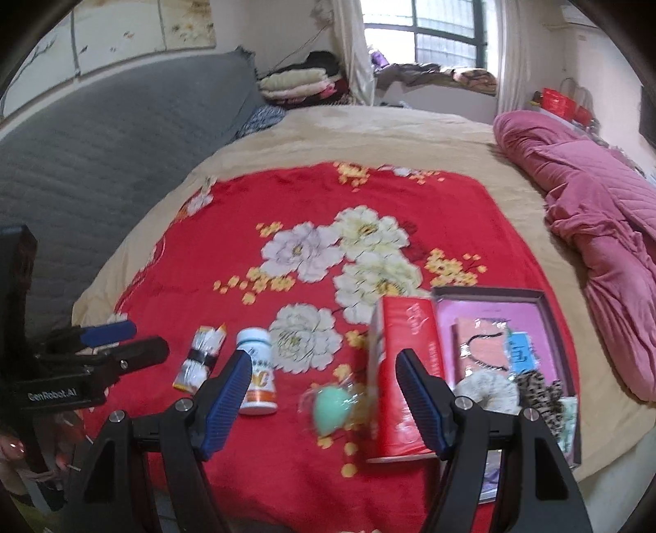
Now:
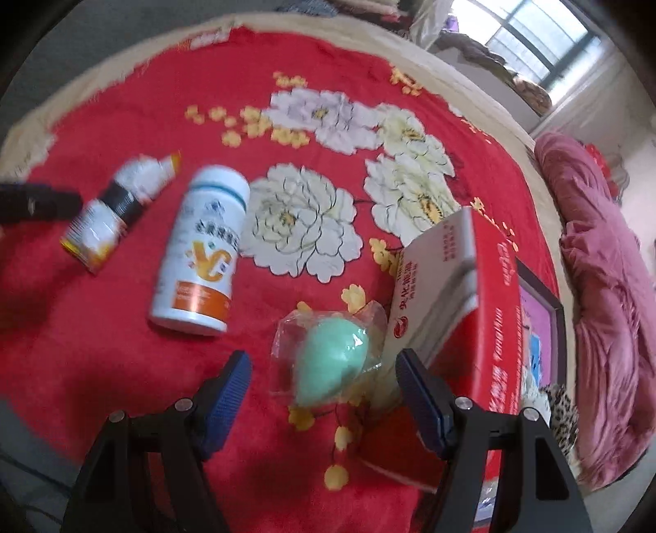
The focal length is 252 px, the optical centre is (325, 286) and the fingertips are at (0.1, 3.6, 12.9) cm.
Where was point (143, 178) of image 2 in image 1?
[210, 342]
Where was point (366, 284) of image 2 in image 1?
[348, 361]
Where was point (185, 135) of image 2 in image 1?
[218, 303]
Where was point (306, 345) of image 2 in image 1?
[318, 403]
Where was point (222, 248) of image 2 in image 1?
[262, 370]
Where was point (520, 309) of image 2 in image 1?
[437, 342]
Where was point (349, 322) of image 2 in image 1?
[342, 386]
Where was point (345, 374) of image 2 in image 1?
[345, 414]
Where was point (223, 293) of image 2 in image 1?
[270, 390]
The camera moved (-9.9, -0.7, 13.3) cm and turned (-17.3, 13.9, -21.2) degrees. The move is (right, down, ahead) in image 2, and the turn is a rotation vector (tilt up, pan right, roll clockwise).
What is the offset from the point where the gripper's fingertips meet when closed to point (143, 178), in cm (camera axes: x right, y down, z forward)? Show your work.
Match in image 1: (210, 342)
Lens distortion: too large to triangulate
Depth by eye ≈ 14.4 cm
Right of the camera ≈ -14.2 cm
Down from the camera ≈ -8.4 cm
From the fingertips = (right, down, depth) − fingertips = (-14.2, -8.4, 14.4) − (0.1, 3.6, 12.9) = (-14.3, -12.0, 1.5) cm
Would closing now pinch that exact spot? no
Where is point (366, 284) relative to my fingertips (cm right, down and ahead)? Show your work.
Match in image 1: (348, 361)
Lens distortion: small
With the camera's turn undone = (348, 361) rotated by (17.3, -13.9, 21.2) degrees = (273, 277)
Shift in x = 273 − 366 = -93 px
Pixels from centre = 273 − 325 = -52 px
Depth = (focal length × move right − pixels from centre × move ahead) ÷ shift = (252 × (-9.9) − (-52) × 13.3) ÷ (-93) = (-2494.8 − (-691.6)) ÷ (-93) = -1803.2 ÷ (-93) = 19.4 cm
Right of the camera = (x − centre x) × depth ÷ focal length = (366 − 325) × 19.4 ÷ 252 = 3.2 cm
Down from the camera = (y − centre y) × depth ÷ focal length = (284 − 286) × 19.4 ÷ 252 = -0.2 cm
From the fingertips = (right, down, depth) − fingertips = (3.2, -0.2, 19.4) − (0.1, 3.6, 12.9) = (3.1, -3.8, 6.5) cm
Would closing now pinch that exact spot? no
